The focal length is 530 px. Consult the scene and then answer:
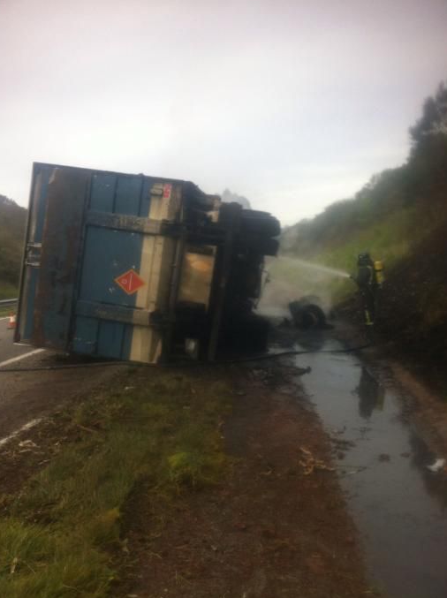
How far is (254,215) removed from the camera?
9.40 meters

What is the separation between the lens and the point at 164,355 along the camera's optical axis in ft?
25.4

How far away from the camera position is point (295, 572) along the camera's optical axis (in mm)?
3196

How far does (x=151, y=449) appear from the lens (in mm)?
4815

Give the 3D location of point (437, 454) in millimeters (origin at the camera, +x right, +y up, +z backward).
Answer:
(1995, -1448, -4946)

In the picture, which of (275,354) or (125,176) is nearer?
(125,176)

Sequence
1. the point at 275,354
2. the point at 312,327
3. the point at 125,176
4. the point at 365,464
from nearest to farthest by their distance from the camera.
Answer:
1. the point at 365,464
2. the point at 125,176
3. the point at 275,354
4. the point at 312,327

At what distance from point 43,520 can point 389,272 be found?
13.7 metres

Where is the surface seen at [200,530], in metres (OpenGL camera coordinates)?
(-0.16, -1.60, -3.68)

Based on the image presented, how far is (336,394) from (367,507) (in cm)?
324

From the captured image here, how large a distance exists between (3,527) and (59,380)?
4470 millimetres

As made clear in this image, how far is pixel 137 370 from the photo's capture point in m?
7.89

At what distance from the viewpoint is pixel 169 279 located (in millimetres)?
7677

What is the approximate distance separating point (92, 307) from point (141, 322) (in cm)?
79

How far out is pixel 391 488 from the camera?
431 cm

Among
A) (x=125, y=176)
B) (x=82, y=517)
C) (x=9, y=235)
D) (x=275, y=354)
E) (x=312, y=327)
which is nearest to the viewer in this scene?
(x=82, y=517)

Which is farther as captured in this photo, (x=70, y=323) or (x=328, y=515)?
(x=70, y=323)

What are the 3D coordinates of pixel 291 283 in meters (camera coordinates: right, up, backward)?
(3.22, 0.75, -24.92)

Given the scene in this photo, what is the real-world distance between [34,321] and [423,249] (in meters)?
11.1

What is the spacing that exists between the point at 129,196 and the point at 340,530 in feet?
17.8

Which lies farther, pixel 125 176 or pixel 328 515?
pixel 125 176

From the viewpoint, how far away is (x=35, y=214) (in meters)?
7.87

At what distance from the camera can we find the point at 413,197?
923 inches
